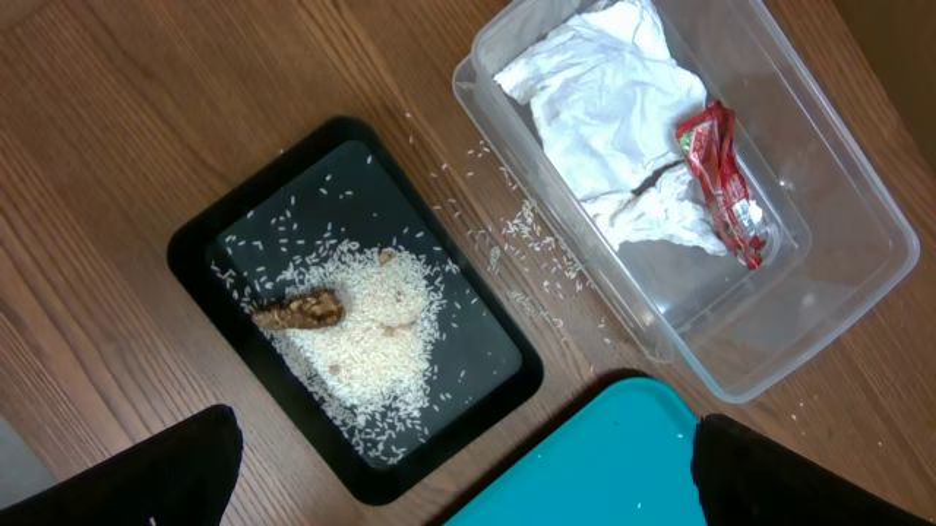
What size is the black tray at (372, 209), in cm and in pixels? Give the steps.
Actual size ≈ 28.7 cm
Edge pixels: (254, 177), (457, 449)
Apparent size = √((457 - 254)² + (449 - 177)²) = 339 px
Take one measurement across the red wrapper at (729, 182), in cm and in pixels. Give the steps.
Actual size ≈ 13.0 cm
Edge pixels: (701, 115), (761, 257)
Apparent size = √((761 - 701)² + (257 - 115)²) = 154 px
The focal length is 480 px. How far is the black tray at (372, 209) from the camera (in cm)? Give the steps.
Depth = focal length × actual size / apparent size = 480 × 28.7 / 339 = 40.6 cm
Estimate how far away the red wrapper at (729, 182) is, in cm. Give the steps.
Depth = focal length × actual size / apparent size = 480 × 13.0 / 154 = 40.5 cm
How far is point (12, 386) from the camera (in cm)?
38.2
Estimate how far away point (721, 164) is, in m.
0.381
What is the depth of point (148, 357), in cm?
38.9
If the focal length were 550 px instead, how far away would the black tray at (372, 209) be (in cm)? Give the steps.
Depth = focal length × actual size / apparent size = 550 × 28.7 / 339 = 46.6 cm
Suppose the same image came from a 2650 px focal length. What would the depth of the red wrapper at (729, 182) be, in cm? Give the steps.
Depth = focal length × actual size / apparent size = 2650 × 13.0 / 154 = 223.7 cm
